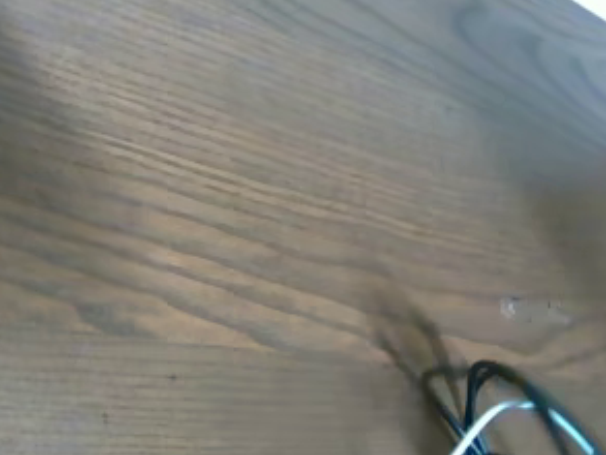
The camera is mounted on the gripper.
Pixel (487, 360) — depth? 0.454 m
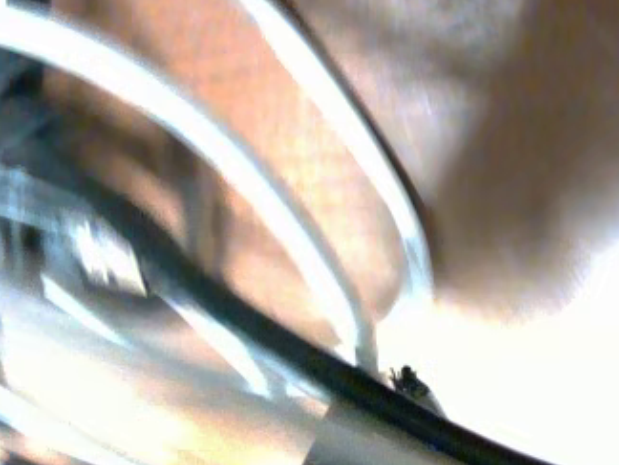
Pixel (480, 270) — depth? 0.092 m
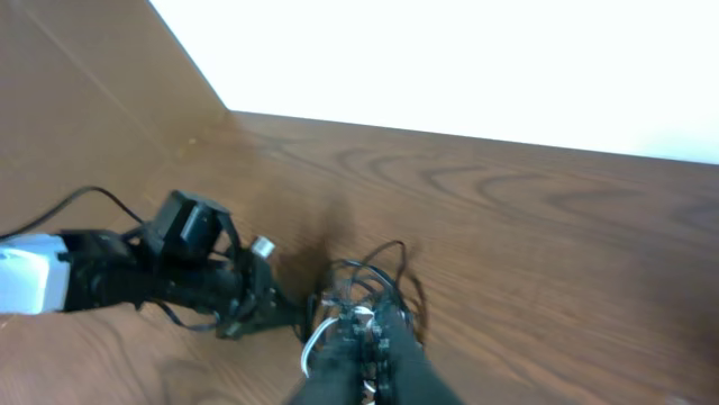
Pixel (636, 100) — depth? 0.449 m
